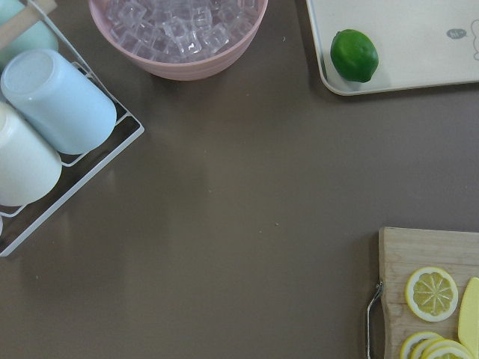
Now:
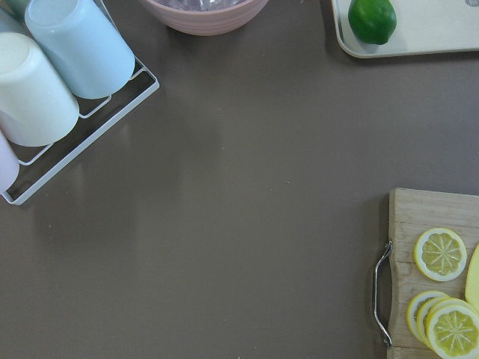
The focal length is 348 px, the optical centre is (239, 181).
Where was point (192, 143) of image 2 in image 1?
[179, 187]
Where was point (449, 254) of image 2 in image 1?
[440, 294]
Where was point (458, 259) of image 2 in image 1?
[449, 298]
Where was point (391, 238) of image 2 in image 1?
[381, 279]
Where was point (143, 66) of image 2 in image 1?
[127, 111]
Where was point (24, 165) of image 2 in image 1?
[8, 217]
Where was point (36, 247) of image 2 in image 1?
[23, 300]
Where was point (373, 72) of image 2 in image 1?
[358, 108]
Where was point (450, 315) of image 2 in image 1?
[443, 358]
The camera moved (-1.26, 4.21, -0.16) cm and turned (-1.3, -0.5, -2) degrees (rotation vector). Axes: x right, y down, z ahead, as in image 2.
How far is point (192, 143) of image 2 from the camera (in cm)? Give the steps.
Same point in image 1: (179, 187)
Lens distortion: small
Without the rotation = (179, 187) rotated by (1.3, 0.5, 2) degrees = (182, 177)
Disparity in y = 177 − 143 = 34 px
Pixels from centre = 177 − 181 = -4 px
Depth = (focal length × move down − pixels from centre × move ahead) ÷ disparity = (348 × 4.21 − (-4) × (-0.16)) ÷ 34 = (1465.08 − 0.64) ÷ 34 = 1464.44 ÷ 34 = 43.1 cm
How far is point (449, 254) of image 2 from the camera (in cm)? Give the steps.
Same point in image 1: (440, 294)
Lens distortion: small
Without the rotation = (440, 294) rotated by (1.3, 0.5, 2) degrees = (439, 293)
Disparity in y = 293 − 254 = 39 px
Pixels from centre = 293 − 181 = 112 px
Depth = (focal length × move down − pixels from centre × move ahead) ÷ disparity = (348 × 4.21 − 112 × (-0.16)) ÷ 39 = (1465.08 − (-17.92)) ÷ 39 = 1483 ÷ 39 = 38.0 cm
